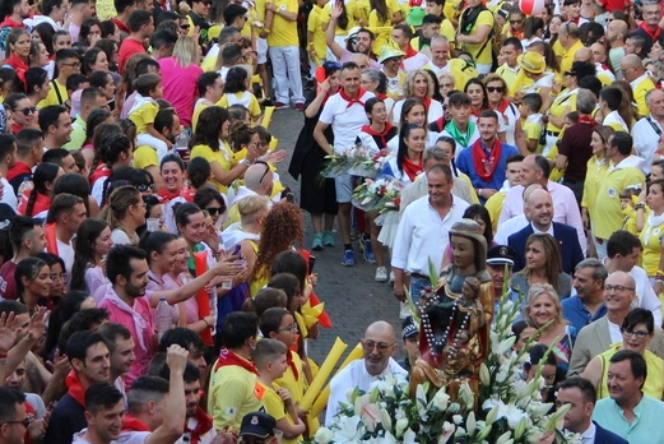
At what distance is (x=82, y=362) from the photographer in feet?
47.7

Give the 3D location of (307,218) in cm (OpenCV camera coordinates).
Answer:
(-23, -3, 3044)

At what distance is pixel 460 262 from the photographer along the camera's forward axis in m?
17.2

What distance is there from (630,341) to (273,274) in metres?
2.64

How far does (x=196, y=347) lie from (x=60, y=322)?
0.71m

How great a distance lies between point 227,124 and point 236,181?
136cm

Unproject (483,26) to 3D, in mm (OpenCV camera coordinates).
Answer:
(1580, -2038, 33885)

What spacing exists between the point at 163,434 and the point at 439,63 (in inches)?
652

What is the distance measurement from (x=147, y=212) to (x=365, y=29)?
1487cm

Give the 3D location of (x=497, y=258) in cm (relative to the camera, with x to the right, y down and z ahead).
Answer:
(96, 21, 1881)

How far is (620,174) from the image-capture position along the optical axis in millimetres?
23777

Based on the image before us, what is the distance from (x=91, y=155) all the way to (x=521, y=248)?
3.26 meters

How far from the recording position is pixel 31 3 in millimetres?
32574

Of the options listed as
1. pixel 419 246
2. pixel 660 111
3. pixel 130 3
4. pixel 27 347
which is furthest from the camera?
pixel 130 3

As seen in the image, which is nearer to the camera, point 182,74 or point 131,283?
point 131,283

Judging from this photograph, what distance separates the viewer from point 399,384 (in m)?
12.9

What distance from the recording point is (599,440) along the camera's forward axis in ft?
47.6

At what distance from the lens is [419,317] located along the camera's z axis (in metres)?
13.0

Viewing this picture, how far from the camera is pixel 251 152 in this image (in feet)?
78.9

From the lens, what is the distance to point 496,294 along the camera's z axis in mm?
18975

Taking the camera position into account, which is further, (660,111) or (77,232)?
(660,111)

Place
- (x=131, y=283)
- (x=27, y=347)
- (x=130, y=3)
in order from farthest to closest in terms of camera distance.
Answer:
(x=130, y=3) > (x=131, y=283) > (x=27, y=347)

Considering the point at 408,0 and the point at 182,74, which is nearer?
the point at 182,74
